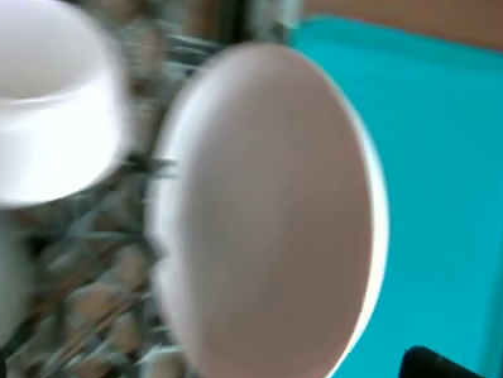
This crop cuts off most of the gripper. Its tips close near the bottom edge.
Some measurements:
how far till the fingertips are even with the teal tray located at x=453, y=100
[1] 316 millimeters
[2] 605 millimeters
[3] 165 millimeters
[4] 86 millimeters
1
Is the teal tray located at x=453, y=100 sitting left or right of the fingertips?
[1] left
[2] right
2
